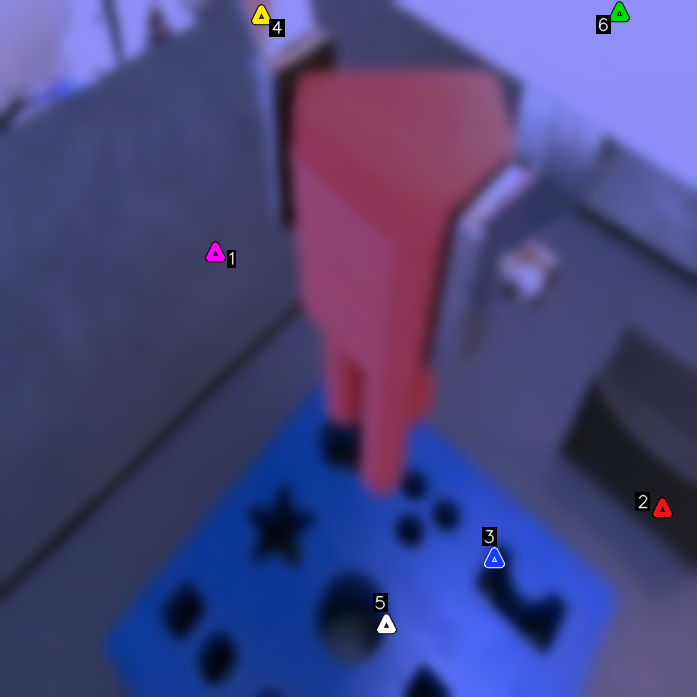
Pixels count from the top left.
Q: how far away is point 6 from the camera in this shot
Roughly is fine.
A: 64 mm
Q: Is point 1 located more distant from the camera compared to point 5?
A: yes
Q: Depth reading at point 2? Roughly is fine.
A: 378 mm
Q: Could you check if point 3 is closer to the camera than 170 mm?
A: no
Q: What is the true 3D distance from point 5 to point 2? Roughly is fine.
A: 221 mm
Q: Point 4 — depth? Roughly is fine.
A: 131 mm
